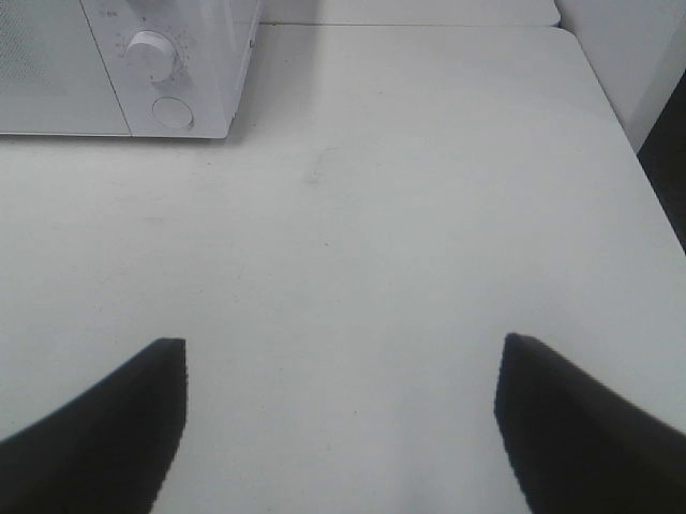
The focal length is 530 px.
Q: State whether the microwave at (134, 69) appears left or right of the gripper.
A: To line up with the microwave at (134, 69), the gripper must shift left.
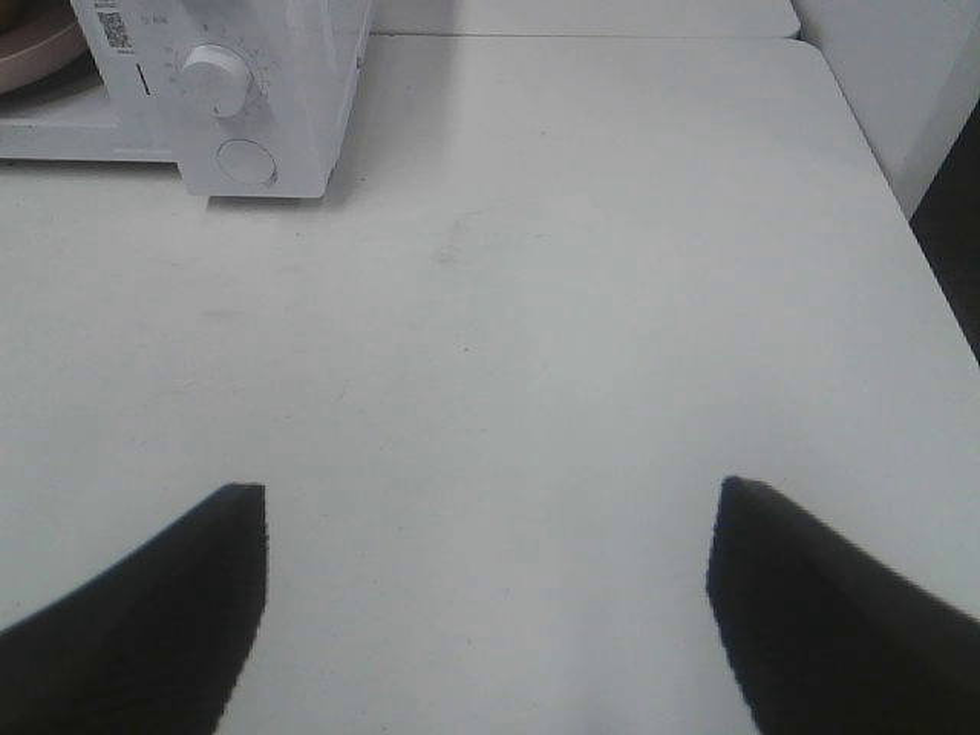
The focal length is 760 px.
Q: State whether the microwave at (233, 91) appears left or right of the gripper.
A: To line up with the microwave at (233, 91), the gripper must shift left.
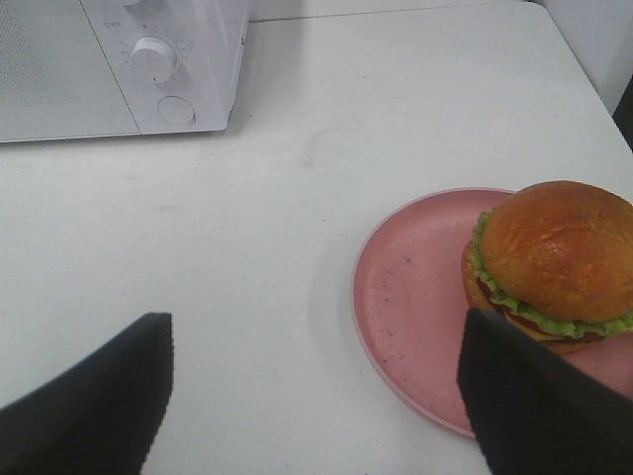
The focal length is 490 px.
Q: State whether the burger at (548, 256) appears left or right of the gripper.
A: To line up with the burger at (548, 256), the gripper must shift right.
